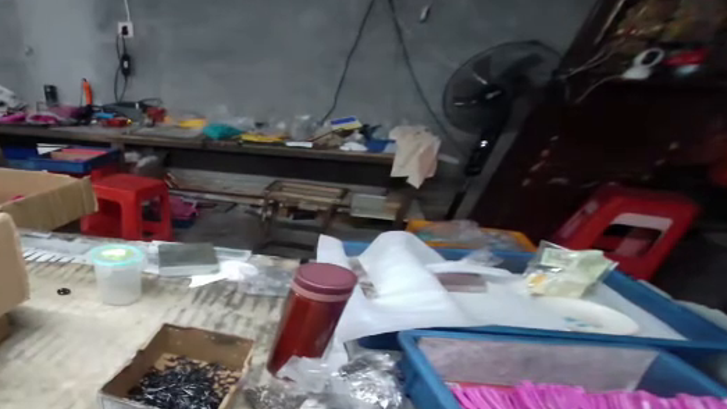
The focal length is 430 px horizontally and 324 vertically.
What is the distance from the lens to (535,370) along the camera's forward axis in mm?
594

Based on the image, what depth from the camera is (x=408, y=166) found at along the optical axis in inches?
97.11

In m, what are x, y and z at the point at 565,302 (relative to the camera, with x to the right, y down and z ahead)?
(0.310, 0.217, 0.854)

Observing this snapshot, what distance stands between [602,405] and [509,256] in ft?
1.441

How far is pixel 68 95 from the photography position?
2.890 meters

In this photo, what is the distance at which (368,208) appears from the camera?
292.8 cm

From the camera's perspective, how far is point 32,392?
34.7 cm

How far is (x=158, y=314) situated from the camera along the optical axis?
1.859 ft

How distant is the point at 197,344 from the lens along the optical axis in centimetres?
46.7

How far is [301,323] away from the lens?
1.486 ft

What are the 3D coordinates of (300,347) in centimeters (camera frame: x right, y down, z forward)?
(-5.6, 20.3, 47.0)

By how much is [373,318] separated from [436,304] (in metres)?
0.109

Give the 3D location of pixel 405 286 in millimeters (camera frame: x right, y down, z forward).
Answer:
(64, 159, 707)

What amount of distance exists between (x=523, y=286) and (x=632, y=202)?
1.928 meters

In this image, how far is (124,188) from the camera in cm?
188.4

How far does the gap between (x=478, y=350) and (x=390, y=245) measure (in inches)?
11.53
